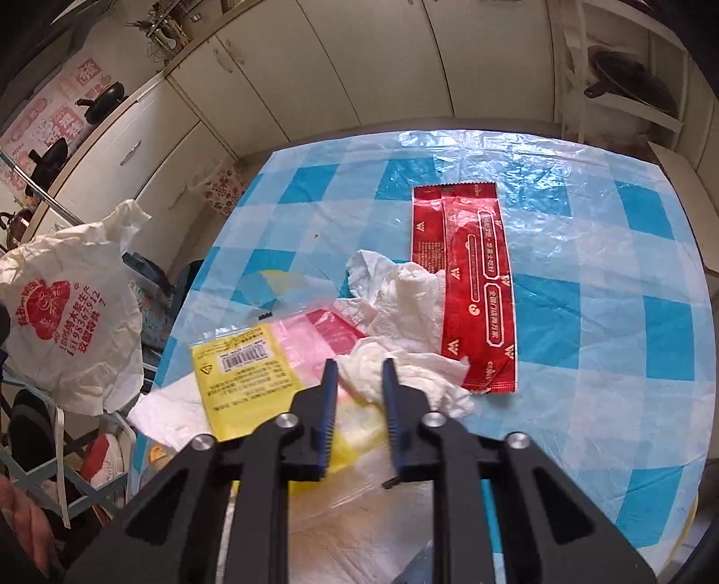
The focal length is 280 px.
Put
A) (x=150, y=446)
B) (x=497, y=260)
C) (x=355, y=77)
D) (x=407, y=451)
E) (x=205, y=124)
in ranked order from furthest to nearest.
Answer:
(x=205, y=124) → (x=355, y=77) → (x=150, y=446) → (x=497, y=260) → (x=407, y=451)

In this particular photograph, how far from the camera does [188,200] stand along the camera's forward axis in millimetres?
1039

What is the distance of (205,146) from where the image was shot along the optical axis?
1039 millimetres

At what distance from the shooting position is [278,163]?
311 millimetres

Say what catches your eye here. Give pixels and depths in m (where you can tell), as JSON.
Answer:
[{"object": "crumpled white tissue", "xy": [405, 373]}, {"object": "yellow packet", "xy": [242, 373], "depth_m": 0.129}, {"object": "flat red wrapper", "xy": [468, 287], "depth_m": 0.152}]

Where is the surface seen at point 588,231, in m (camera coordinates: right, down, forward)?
(0.164, -0.050, 0.143)

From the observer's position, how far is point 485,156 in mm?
203

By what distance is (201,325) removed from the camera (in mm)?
236

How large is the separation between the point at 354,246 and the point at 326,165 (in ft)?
0.414

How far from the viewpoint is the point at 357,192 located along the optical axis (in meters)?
0.234

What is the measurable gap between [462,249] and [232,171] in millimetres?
1101

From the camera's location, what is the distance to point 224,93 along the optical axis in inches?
32.77

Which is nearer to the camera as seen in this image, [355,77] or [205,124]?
[355,77]

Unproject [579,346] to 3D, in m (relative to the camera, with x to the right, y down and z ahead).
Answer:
(0.127, 0.026, 0.121)

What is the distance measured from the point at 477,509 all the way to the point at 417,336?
4.38 inches

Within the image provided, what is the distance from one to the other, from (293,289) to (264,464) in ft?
0.542

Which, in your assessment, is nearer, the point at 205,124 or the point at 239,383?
the point at 239,383

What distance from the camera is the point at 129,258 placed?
0.684 metres
